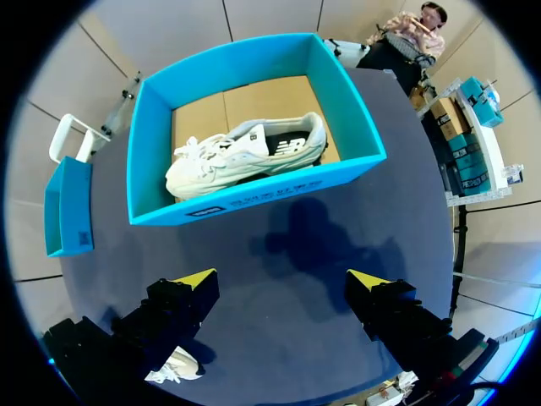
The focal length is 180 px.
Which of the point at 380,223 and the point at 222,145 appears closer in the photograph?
the point at 222,145

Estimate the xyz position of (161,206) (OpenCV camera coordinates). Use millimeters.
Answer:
(-222, -2, 272)

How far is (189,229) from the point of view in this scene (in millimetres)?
326

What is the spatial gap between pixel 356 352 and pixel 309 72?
2.250 ft

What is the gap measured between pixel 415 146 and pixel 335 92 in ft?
0.900

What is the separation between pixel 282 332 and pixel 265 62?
1.910 ft

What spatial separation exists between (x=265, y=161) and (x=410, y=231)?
352mm

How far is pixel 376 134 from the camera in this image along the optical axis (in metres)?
0.206

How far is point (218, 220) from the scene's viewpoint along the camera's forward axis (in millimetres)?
328

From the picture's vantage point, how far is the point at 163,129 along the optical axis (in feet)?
1.002

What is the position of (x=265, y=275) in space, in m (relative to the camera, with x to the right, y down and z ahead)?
(-0.033, 0.128, 0.321)

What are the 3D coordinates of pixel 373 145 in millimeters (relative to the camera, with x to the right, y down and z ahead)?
(127, -87, 216)

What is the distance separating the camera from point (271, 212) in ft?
1.086

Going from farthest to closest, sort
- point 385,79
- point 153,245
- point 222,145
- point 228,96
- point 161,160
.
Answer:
point 385,79
point 228,96
point 153,245
point 161,160
point 222,145

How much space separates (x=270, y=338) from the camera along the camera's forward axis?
30.8 centimetres

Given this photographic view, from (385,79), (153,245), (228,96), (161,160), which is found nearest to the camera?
(161,160)

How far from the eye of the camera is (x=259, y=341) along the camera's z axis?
0.307 m

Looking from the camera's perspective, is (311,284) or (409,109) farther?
(409,109)

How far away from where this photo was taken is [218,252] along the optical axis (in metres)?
0.323

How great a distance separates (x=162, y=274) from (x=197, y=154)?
0.280 meters

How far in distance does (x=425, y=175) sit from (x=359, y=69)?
1.178 feet

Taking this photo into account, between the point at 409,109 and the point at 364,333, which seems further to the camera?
the point at 409,109

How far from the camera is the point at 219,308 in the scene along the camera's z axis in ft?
1.025
